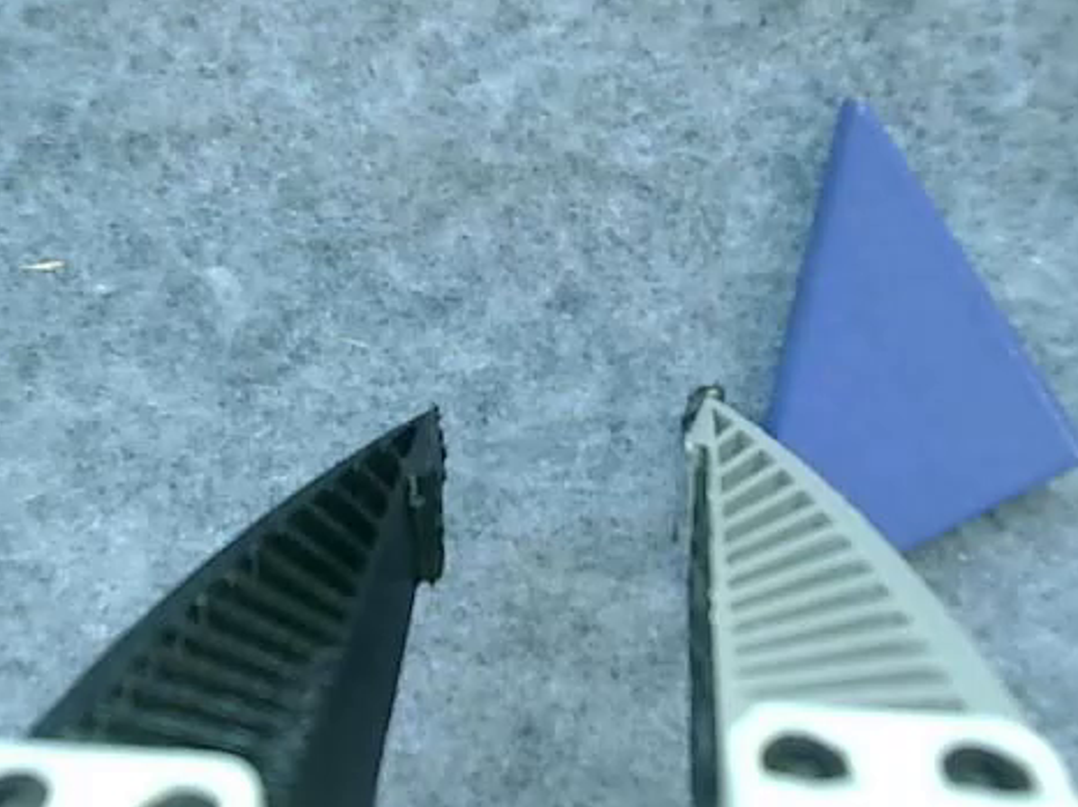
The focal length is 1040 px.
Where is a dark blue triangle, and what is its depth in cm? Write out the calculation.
Location: (912, 401)
Opposite edges: (770, 406), (977, 275)
Size in pixels = sqrt((977 - 770)**2 + (406 - 275)**2) = 245 px
Actual size ~ 2.6 cm
Depth = focal length * actual size / size in pixels = 1040 * 2.6 / 245 = 11.0 cm
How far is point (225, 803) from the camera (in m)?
0.069
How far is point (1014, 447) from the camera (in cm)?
11.5
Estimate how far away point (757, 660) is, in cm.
8.6
